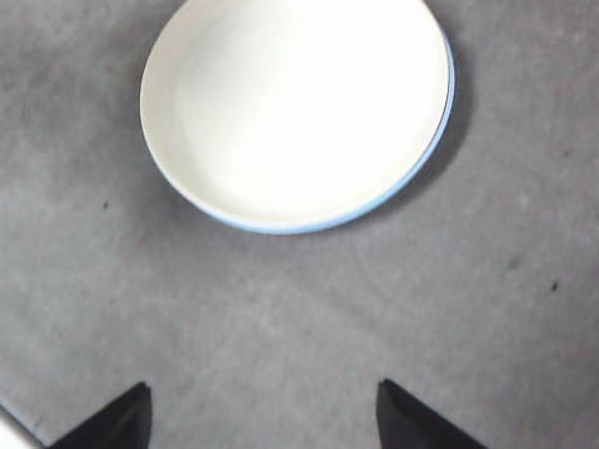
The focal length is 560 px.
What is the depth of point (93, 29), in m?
0.47
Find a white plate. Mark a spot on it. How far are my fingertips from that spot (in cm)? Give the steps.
Where the fingertips would meet: pixel (265, 400), depth ~ 12.3 cm
White plate: pixel (295, 91), depth ~ 40.0 cm
Forward = object depth - fingertip depth = 40.0 - 12.3 = 27.7 cm
Right of the fingertips ~ 2.3 cm
Down from the fingertips ~ -15.2 cm
Distance = sqrt(forward**2 + right**2 + down**2) = sqrt(27.7**2 + 2.3**2 + (-15.2)**2) = 31.7 cm
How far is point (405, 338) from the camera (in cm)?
32.9
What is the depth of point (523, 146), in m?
0.35
